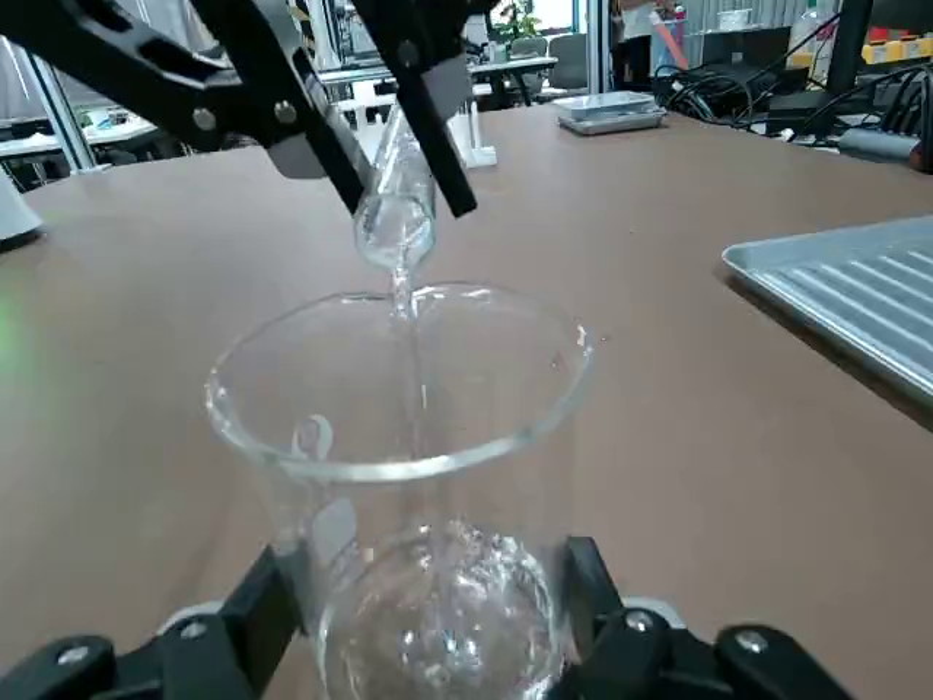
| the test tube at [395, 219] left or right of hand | left |
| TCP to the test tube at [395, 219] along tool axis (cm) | 3 |
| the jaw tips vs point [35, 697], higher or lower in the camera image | higher |
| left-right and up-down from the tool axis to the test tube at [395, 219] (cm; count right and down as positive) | -1, -9 |
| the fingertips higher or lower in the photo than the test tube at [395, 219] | lower |
